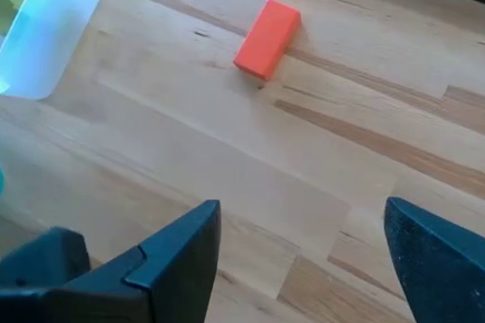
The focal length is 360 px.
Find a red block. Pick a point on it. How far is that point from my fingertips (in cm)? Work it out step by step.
Where the fingertips would meet: at (306, 212), depth: about 10.9 cm
Red block: at (277, 24), depth: about 28.7 cm
Ahead = object depth - fingertip depth = 28.7 - 10.9 = 17.8 cm
Right of the fingertips: about -0.6 cm
Down from the fingertips: about -12.0 cm
Straight-line distance = sqrt(ahead^2 + right^2 + down^2) = sqrt(17.8^2 + (-0.6)^2 + (-12.0)^2) = 21.5 cm
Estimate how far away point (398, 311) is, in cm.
25.7
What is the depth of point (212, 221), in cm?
9.2
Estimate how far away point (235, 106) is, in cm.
30.0
